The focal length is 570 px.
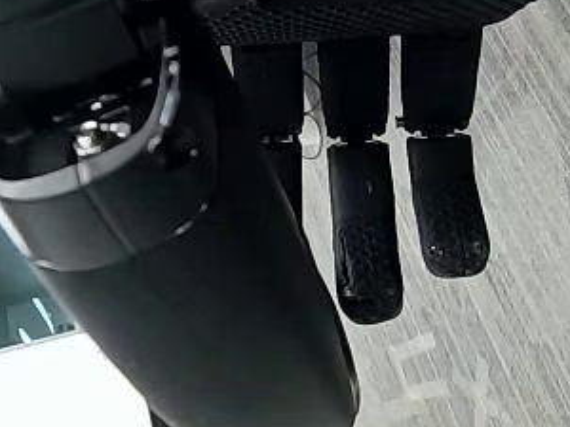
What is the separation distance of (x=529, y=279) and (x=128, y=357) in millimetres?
1161

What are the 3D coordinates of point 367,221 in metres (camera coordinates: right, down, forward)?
(0.020, 0.002, 0.143)

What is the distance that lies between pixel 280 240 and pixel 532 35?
103.1 cm

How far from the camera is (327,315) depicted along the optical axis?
9.7 cm

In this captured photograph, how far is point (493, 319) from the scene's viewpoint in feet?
4.178

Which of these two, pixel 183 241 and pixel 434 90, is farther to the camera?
pixel 434 90

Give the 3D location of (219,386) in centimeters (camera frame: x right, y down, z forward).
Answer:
(-1.0, 2.6, 8.7)

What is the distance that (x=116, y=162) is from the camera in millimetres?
65

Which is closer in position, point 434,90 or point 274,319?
point 274,319

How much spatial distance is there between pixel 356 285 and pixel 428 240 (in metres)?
0.025

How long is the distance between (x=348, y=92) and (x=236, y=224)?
7.8 centimetres

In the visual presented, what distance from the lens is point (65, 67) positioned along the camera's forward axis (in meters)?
0.065

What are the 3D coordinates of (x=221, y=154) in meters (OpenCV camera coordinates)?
(-0.008, -0.008, 0.073)

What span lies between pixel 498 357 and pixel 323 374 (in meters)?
1.304

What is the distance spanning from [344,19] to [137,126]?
62 mm

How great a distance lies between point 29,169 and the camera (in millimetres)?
67

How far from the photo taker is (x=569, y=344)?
106.8cm

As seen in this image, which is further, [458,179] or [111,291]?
[458,179]

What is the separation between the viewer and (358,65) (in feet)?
0.456

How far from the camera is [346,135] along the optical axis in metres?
0.147

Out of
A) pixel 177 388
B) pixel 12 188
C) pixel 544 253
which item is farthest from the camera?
pixel 544 253

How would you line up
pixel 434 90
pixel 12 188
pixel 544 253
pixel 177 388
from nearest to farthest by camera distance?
pixel 12 188, pixel 177 388, pixel 434 90, pixel 544 253

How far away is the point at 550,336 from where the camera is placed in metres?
1.114
